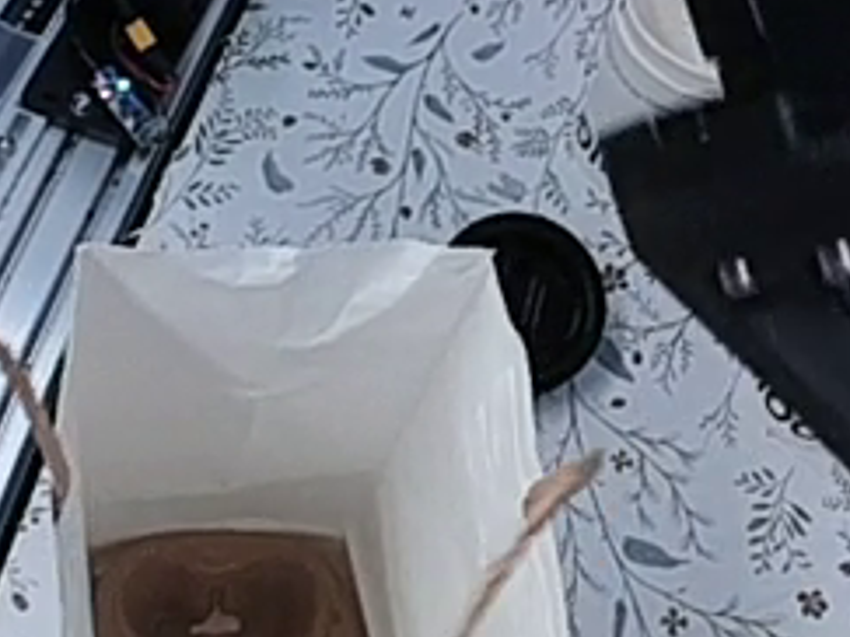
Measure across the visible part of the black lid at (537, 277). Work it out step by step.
Physical size ~ 8.5 cm
Endpoints: (501, 213), (586, 362)
Size in the image = sqrt((586 - 501)**2 + (362 - 213)**2) = 172 px
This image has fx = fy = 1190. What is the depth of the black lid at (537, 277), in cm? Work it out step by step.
Distance = focal length * physical size / size in the image = 1190 * 8.5 / 172 = 58.8 cm
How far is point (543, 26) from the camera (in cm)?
76.2
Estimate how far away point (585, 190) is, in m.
0.689
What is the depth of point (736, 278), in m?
0.143
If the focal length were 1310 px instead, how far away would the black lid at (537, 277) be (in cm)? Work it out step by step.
Distance = focal length * physical size / size in the image = 1310 * 8.5 / 172 = 64.7 cm
